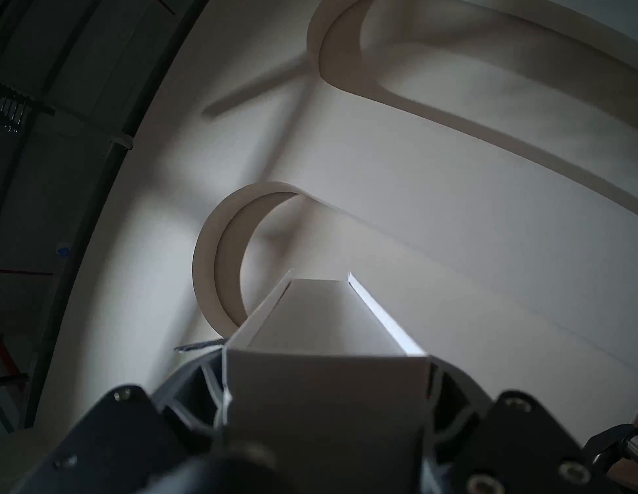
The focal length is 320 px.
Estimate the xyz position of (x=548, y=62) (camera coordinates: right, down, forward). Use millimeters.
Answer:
(1075, -867, 1294)

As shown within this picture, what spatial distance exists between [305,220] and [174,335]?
904 mm

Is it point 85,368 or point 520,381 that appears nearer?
point 520,381

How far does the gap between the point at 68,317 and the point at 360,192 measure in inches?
80.99

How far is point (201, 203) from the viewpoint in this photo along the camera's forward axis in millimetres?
1627

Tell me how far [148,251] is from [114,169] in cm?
65.2

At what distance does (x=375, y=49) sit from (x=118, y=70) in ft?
9.919

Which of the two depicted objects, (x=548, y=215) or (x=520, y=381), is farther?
(x=520, y=381)

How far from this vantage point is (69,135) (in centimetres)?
295.4

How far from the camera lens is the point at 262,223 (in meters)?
1.707

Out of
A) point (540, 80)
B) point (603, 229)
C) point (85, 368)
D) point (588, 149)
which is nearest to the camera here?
point (603, 229)

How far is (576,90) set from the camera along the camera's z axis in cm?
124.4

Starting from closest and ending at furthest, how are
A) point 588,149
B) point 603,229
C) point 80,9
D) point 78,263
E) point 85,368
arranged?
1. point 603,229
2. point 588,149
3. point 85,368
4. point 78,263
5. point 80,9

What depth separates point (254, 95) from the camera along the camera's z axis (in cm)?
158.9

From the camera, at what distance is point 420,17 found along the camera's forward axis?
152.7cm

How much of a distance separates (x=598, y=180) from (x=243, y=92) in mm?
1719

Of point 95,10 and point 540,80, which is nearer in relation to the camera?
point 540,80

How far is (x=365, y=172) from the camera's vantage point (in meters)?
1.354

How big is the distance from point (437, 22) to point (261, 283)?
5.373ft

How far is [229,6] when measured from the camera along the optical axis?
173.0cm

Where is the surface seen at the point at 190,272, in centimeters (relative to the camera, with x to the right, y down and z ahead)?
(-66.1, 13.1, 160.9)

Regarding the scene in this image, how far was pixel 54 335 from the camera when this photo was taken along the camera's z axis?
78.95 inches

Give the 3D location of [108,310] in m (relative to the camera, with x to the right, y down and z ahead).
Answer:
(-1.256, 0.377, 1.789)
